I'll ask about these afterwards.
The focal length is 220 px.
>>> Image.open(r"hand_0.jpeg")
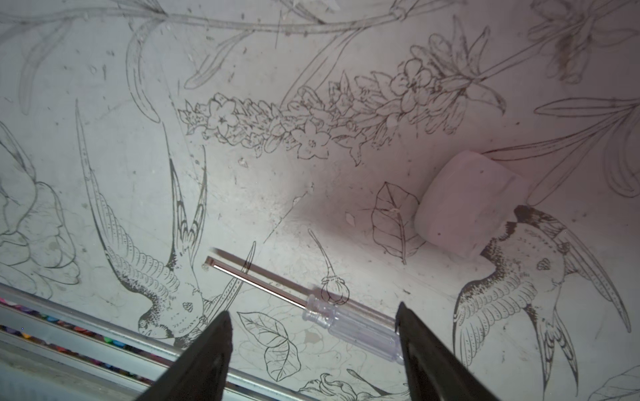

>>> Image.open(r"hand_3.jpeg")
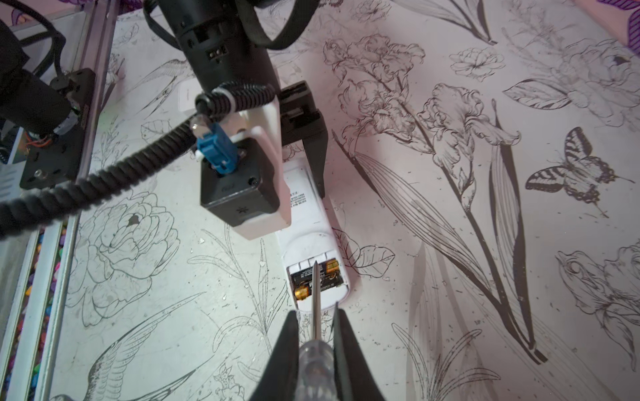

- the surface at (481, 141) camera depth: 25.2cm.
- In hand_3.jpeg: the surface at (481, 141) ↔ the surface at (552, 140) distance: 7.1cm.
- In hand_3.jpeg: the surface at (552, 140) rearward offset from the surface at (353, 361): 18.3cm.
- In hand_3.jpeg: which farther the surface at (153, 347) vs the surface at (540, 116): The surface at (540, 116).
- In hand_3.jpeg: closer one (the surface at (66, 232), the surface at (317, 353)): The surface at (317, 353).
